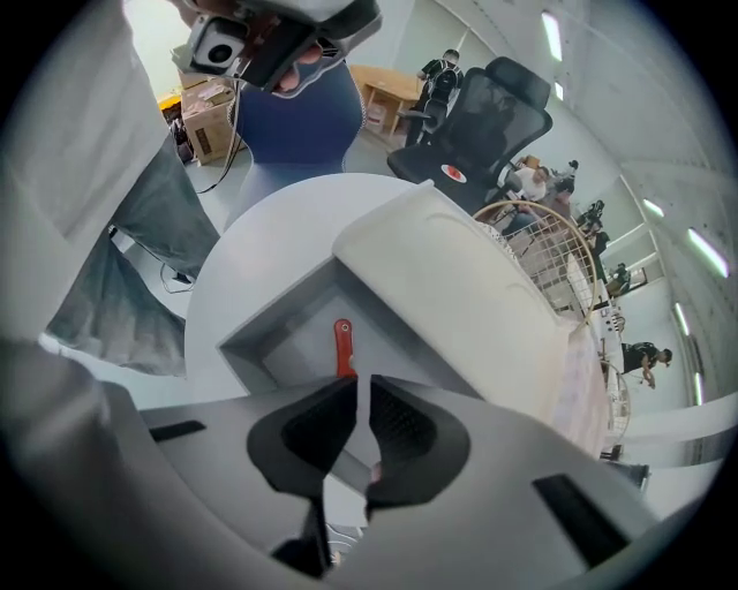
1. Tell me the depth offset from the slim red utility knife at pixel (343, 346) to the round white worktop at pixel (265, 243).
4.1 cm more distance.
2. Give me the depth of pixel (220, 324).
Its depth is about 14.6 cm.
3. does pixel (313, 252) sit closer to the lens than the open grey box at pixel (271, 328) does
No.
4. Along the viewing direction, how far away is pixel (496, 339)?
11.5 cm, roughly.
5. Answer this for the image: pixel (215, 259) closer to the camera than pixel (258, 142)?
Yes.
6. What's the range from the camera to pixel (305, 278)?
The camera is 11.7 cm from pixel (305, 278).
7. Tell me how far it is between the round white worktop at pixel (265, 243) and the slim red utility knife at pixel (343, 346).
15.3 cm or so.
8. What is the distance between the camera and pixel (521, 219)?
That's 146.0 cm.
